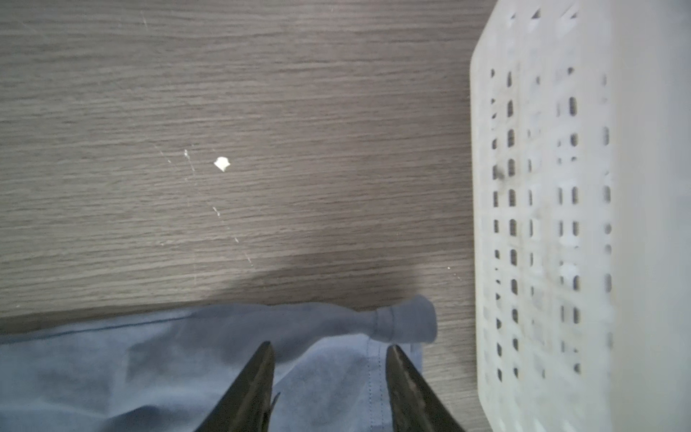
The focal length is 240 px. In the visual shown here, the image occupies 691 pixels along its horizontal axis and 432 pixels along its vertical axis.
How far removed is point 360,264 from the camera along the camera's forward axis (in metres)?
0.136

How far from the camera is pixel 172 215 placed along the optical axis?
131 mm

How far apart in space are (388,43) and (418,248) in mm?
109

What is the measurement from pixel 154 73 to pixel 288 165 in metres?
0.084

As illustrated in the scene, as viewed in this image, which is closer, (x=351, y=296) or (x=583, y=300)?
(x=583, y=300)

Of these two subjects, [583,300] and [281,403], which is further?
[281,403]

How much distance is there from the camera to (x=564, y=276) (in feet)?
0.244

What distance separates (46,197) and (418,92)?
0.207 metres

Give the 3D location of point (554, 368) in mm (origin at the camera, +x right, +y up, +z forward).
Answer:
(72, -46, 79)

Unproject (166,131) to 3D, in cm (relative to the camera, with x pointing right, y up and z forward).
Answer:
(-9.0, 4.3, 13.0)

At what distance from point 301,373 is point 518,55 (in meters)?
0.168

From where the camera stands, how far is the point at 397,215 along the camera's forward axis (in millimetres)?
136

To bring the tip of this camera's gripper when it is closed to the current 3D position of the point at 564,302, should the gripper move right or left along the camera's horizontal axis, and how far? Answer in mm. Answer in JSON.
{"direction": "right", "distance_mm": 72}

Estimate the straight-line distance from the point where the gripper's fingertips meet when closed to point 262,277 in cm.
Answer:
5.8

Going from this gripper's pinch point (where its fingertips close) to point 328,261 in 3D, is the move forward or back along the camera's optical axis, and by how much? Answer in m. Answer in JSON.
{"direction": "forward", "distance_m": 0.041}

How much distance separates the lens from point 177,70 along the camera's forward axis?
130 millimetres

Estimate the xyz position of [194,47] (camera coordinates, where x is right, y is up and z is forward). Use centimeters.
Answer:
(-7.5, 8.5, 13.0)

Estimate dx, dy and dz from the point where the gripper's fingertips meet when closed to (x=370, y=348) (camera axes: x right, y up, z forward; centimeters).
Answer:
(2.1, -1.7, 3.9)

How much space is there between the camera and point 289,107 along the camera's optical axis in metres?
0.133

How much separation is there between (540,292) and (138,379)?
0.184 metres

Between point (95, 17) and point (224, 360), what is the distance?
0.181m

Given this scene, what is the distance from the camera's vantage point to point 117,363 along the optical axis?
0.125m

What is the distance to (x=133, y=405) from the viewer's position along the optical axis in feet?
0.406

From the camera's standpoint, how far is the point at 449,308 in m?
0.138
